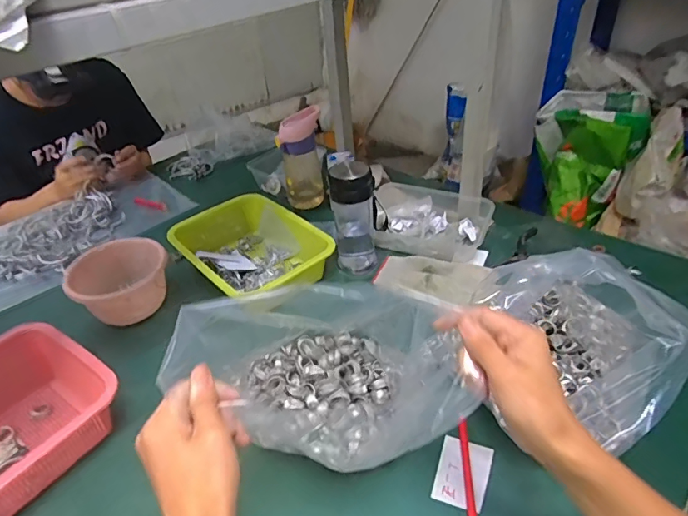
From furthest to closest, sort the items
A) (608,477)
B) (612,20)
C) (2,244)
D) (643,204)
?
(612,20) > (643,204) > (2,244) > (608,477)

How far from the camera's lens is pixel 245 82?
2404mm

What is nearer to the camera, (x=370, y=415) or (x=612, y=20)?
(x=370, y=415)

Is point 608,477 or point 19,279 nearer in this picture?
point 608,477

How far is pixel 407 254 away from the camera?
82.8 cm

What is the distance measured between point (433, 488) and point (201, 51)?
216.8 cm

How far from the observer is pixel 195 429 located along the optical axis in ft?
0.990

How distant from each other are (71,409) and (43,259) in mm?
372

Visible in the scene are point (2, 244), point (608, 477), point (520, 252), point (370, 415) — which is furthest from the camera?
point (2, 244)

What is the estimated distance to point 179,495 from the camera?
0.280 meters

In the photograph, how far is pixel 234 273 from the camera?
0.777 m

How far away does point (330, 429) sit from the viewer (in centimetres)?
49.1

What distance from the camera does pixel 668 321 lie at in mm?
425

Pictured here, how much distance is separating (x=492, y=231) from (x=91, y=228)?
31.33 inches

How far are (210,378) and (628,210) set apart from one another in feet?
5.224

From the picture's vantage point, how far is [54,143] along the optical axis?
1158 millimetres

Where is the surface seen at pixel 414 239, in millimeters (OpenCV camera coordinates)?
(124, -33, 811)

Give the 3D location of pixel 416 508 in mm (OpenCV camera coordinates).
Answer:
(72, 250, 463)

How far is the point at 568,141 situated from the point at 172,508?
1.768 m

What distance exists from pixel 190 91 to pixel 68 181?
49.84 inches

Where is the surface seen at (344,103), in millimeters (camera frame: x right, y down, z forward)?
(0, -338, 1016)

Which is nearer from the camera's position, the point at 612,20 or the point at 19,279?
the point at 19,279

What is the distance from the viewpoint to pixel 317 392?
0.532 metres
